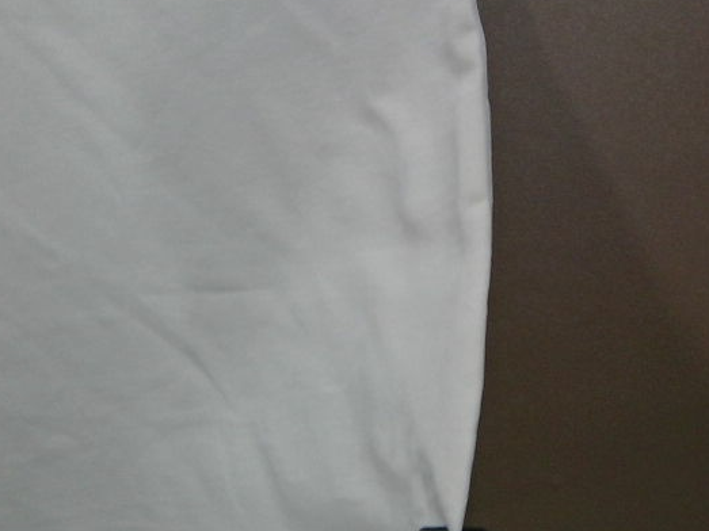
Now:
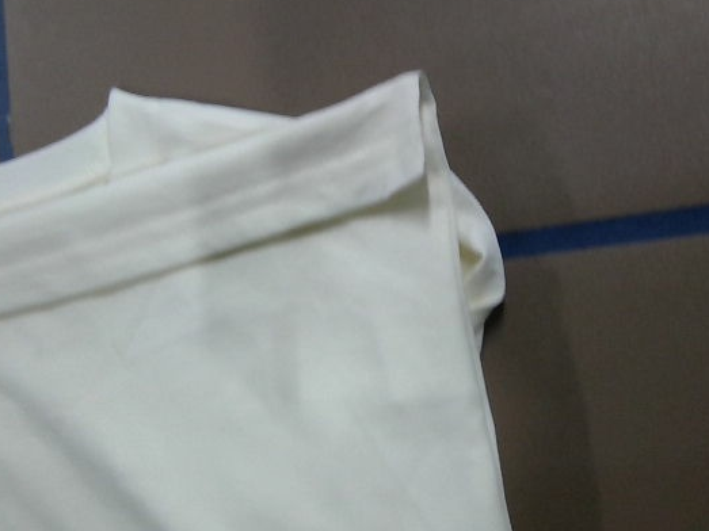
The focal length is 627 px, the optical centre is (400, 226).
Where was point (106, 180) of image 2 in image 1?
out of view
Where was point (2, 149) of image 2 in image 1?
out of view
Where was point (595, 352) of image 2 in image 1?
out of view
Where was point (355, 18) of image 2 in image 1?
out of view
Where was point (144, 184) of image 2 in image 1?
out of view
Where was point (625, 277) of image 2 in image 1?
out of view
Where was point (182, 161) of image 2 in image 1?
out of view
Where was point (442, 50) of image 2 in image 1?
out of view
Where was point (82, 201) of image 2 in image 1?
out of view
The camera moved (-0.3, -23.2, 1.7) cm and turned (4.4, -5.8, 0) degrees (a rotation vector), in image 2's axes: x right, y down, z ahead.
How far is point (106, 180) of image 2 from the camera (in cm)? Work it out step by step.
In image 1: out of view, so can't triangulate
Depth by eye ≈ 27.3 cm
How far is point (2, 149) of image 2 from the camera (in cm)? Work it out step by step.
In image 1: out of view, so can't triangulate
Depth by eye ≈ 29.7 cm
